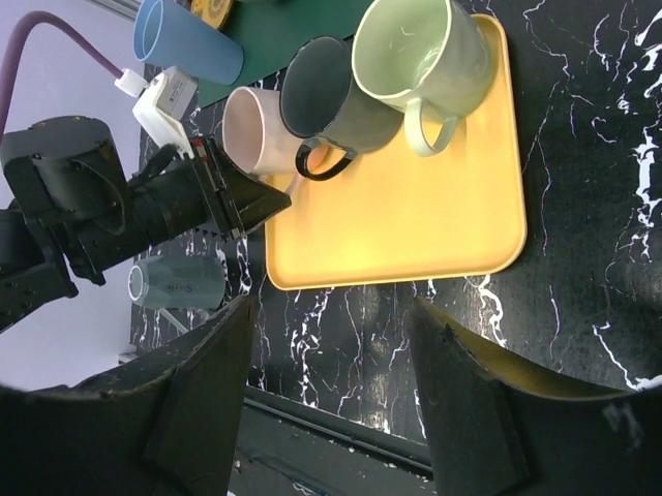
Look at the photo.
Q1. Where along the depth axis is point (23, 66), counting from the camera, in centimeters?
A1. 72.6 centimeters.

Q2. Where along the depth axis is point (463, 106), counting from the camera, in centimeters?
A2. 33.1 centimeters.

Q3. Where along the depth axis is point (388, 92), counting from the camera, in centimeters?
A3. 33.3 centimeters.

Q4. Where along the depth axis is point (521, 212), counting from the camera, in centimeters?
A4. 30.7 centimeters.

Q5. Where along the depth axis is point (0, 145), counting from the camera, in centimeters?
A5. 25.4 centimeters.

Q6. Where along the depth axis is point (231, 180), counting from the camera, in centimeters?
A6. 38.2 centimeters.

